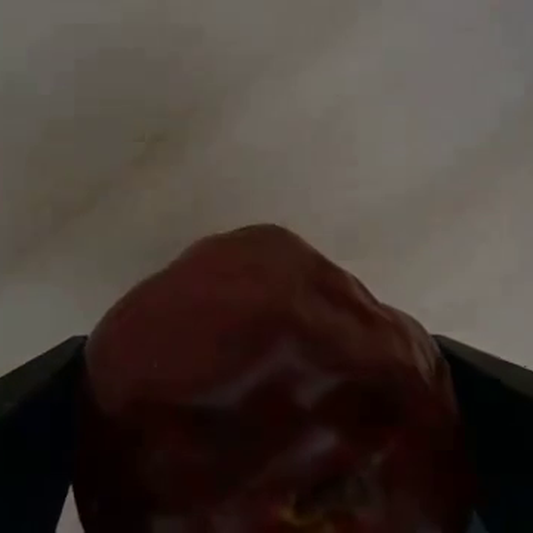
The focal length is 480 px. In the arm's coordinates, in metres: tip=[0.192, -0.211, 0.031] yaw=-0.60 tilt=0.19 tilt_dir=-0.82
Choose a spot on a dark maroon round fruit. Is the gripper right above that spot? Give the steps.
Dark maroon round fruit: pixel (270, 387)
Going straight down, the gripper lands at: (263, 354)
Gap right in the picture ≈ -0.009 m
Gap up in the picture ≈ 0.019 m, ignoring height (the point only appears below the landing spot because of the viewpoint)
Picture right, in the arm's axes = (cos(yaw), sin(yaw)) = (cos(-0.60), sin(-0.60)) = (0.825, -0.565)
Picture up, in the arm's axes = (-sin(yaw), cos(yaw)) = (0.565, 0.825)
Move = gap right × picture right + gap up × picture up = -0.009 × (0.825, -0.565) + 0.019 × (0.565, 0.825) = (0.003, 0.021) m
New position = tip + move = (0.192, -0.211) + (0.003, 0.021) = (0.195, -0.190) m
Distance to move = √(0.003² + 0.021²) = 0.021 m
Lined up (within 0.02 m)? 0.021 ≥ 0.02, so no
